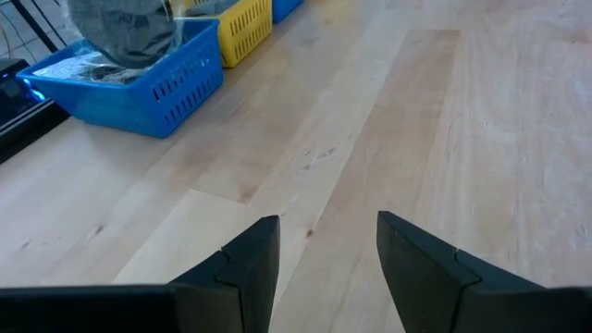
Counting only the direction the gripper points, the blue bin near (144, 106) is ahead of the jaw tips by 13 centimeters.
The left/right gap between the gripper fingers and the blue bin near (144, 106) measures 13 centimeters to the left.
